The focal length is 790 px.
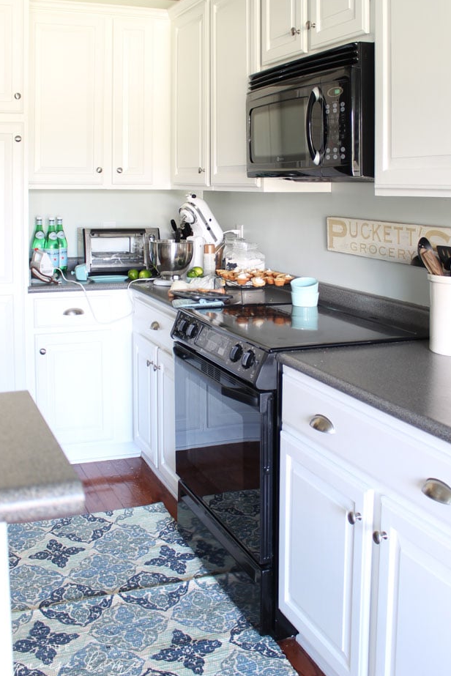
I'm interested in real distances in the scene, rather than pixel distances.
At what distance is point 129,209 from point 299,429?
260cm

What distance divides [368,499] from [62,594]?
1.33m

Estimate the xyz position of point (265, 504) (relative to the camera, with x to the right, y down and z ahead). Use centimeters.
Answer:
(12, 49, 232)

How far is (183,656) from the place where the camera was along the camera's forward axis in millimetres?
2327

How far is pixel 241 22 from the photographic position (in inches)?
125

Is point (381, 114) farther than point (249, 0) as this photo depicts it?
No

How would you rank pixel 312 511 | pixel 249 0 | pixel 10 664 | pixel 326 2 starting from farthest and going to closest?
pixel 249 0
pixel 326 2
pixel 312 511
pixel 10 664

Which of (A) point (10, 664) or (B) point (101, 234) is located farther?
(B) point (101, 234)

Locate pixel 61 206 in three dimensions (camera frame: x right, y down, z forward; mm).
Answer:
(-900, -717, 4287)

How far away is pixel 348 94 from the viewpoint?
2360 mm

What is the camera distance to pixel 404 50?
84.0 inches

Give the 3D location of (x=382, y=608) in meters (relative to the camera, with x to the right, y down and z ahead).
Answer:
(0.35, 0.61, 1.78)

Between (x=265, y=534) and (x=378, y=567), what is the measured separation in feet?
1.91

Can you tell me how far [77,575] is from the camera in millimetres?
2824

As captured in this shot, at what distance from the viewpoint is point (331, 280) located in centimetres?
317

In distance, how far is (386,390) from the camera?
180cm

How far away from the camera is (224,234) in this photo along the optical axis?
162 inches

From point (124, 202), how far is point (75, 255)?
0.41 m

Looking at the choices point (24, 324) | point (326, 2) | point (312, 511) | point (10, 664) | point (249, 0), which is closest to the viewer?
point (10, 664)

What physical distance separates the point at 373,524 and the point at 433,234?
1051 mm

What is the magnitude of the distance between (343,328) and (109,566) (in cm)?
123

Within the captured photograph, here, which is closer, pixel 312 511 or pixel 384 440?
pixel 384 440

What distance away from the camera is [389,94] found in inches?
87.5
